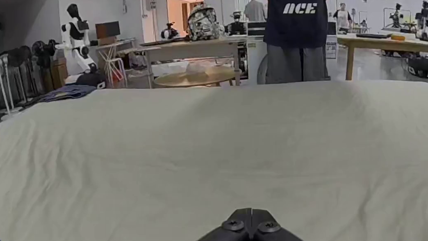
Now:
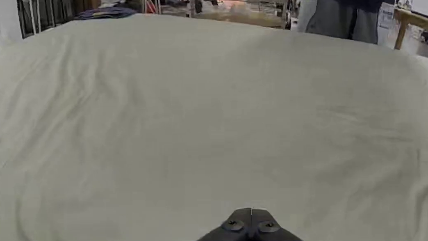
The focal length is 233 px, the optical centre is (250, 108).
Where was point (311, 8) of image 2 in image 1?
[258, 56]
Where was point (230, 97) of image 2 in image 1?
[164, 171]
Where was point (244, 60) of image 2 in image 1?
[182, 130]
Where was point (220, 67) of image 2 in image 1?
[160, 141]
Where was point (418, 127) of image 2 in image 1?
[344, 163]
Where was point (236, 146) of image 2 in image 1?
[164, 215]
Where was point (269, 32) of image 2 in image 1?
[219, 90]
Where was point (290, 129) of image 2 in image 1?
[211, 193]
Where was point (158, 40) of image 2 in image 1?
[111, 119]
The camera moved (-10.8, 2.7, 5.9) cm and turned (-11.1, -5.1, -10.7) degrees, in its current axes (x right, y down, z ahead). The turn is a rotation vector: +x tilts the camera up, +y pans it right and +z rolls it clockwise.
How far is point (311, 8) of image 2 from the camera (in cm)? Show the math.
In image 1: (258, 56)
Lens distortion: too large to triangulate
Depth ~ 131.9 cm
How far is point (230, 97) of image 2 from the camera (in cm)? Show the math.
In image 1: (164, 171)
Lens distortion: too large to triangulate
Depth ~ 39.8 cm
